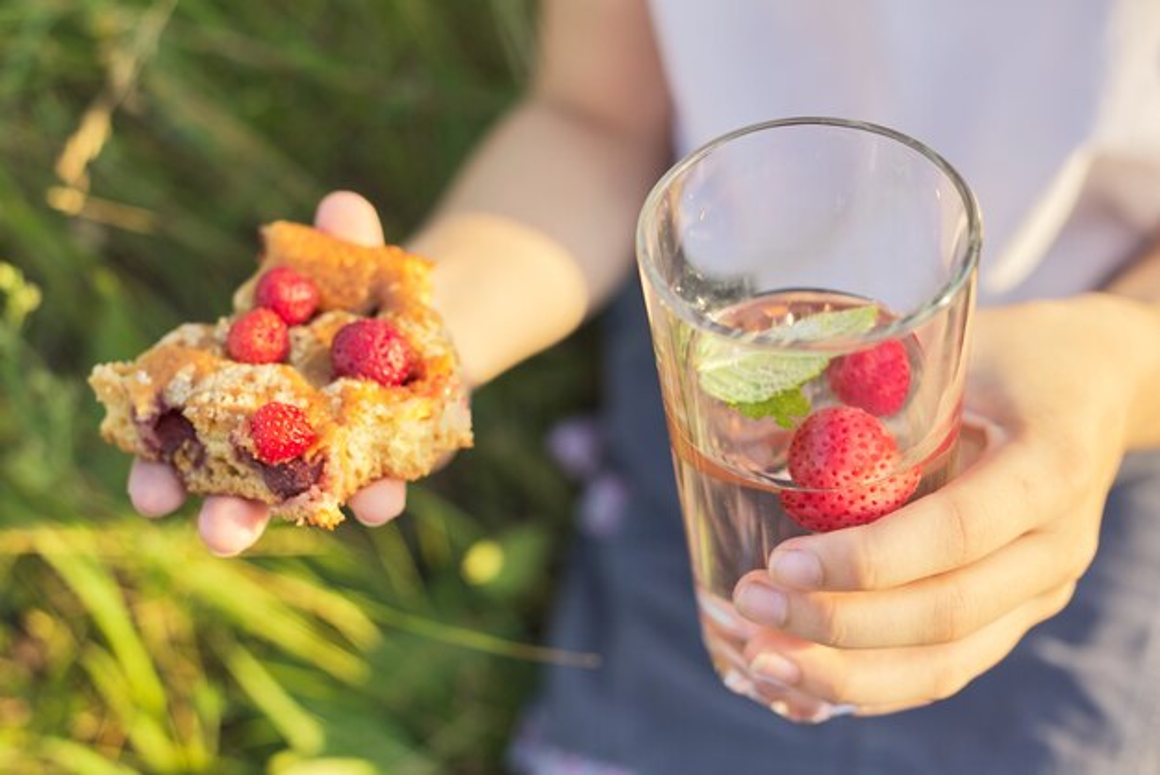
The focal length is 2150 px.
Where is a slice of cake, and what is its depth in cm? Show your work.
Position in the image: (297, 381)
Endpoints: (104, 432), (449, 343)
Size in pixels = sqrt((449 - 104)^2 + (432 - 343)^2) = 356 px
True size: about 8.8 cm
Distance = focal length * true size / size in pixels = 2150 * 8.8 / 356 = 53.1 cm
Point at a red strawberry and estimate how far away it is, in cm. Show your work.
Position in the image: (844, 471)
Endpoints: (790, 514), (892, 436)
Size in pixels = sqrt((892 - 790)^2 + (514 - 436)^2) = 128 px
True size: about 2.9 cm
Distance = focal length * true size / size in pixels = 2150 * 2.9 / 128 = 48.7 cm
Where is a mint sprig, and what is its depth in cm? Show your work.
Position in the image: (775, 369)
Endpoints: (706, 392), (877, 319)
Size in pixels = sqrt((877 - 706)^2 + (392 - 319)^2) = 186 px
True size: about 4.1 cm
Distance = focal length * true size / size in pixels = 2150 * 4.1 / 186 = 47.4 cm
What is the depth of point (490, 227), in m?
0.661
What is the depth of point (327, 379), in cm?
53.8
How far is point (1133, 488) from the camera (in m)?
0.643
